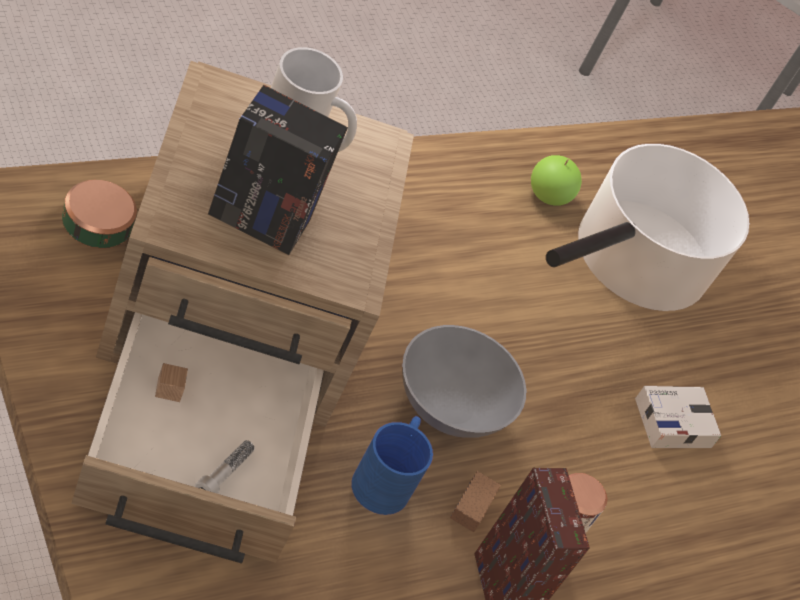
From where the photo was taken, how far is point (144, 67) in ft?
10.396

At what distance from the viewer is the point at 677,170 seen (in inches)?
86.47

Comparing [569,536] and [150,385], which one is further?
[150,385]

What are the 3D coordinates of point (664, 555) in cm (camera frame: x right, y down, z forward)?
(31.1, 30.0, 187.8)

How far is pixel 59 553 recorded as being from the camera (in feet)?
5.374

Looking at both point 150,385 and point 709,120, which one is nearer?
point 150,385

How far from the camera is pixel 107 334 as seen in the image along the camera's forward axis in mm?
1770

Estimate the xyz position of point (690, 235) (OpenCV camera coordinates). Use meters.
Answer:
(0.407, -0.090, 2.239)

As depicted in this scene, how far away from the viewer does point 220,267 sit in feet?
5.460

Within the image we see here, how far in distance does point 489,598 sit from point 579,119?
190.1cm

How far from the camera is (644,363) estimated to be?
206.2 cm

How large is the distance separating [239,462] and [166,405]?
110 millimetres

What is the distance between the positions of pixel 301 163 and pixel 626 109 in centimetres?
206.5

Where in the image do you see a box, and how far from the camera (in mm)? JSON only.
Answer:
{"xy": [276, 169], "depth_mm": 1622}

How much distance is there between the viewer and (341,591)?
171.3cm

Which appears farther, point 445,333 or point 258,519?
point 445,333

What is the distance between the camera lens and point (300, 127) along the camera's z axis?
161.1 centimetres

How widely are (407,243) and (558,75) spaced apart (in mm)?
1591
